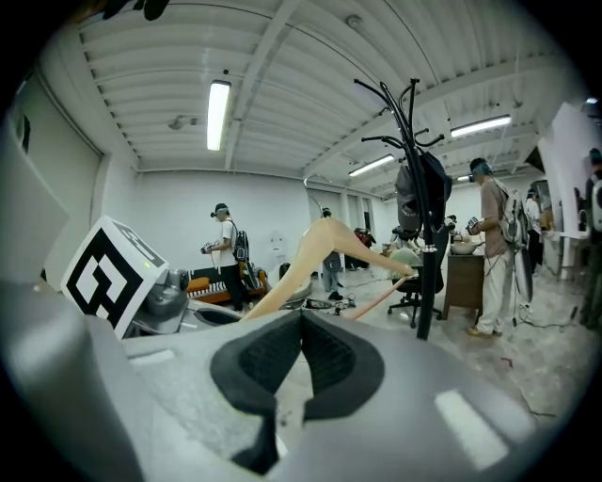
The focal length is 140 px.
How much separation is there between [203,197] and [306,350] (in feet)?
11.392

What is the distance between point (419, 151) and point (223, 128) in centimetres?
211.7

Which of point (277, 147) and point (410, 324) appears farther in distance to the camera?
point (277, 147)

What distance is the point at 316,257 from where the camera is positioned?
178mm

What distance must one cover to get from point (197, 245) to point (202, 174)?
1.570 m

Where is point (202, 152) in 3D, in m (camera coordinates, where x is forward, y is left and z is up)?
(2.257, 1.997, 1.795)

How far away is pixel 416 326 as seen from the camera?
1176 mm

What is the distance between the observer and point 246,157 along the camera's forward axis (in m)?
2.805

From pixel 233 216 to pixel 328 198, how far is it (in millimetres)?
2879

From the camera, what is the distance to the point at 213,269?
262.2 cm

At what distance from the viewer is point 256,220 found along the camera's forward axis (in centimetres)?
318.2

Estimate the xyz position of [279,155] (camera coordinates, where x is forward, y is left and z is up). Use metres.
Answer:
(2.935, 0.495, 1.933)

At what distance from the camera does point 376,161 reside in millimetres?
2744

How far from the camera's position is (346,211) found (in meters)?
4.584

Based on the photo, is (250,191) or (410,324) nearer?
(410,324)

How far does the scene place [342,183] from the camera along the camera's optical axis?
175.02 inches

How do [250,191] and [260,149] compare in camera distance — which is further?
[250,191]
